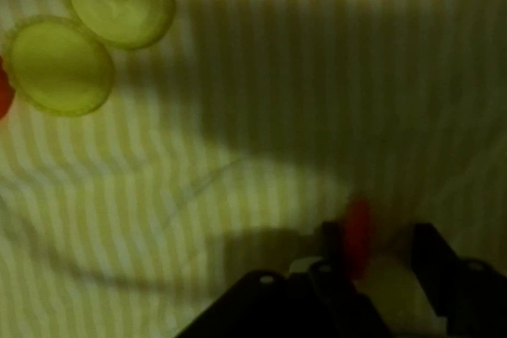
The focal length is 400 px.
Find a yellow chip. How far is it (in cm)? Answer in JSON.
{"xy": [59, 67], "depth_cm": 13.2}
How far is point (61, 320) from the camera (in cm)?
17.2
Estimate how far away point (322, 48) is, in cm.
13.7
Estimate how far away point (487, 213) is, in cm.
16.3
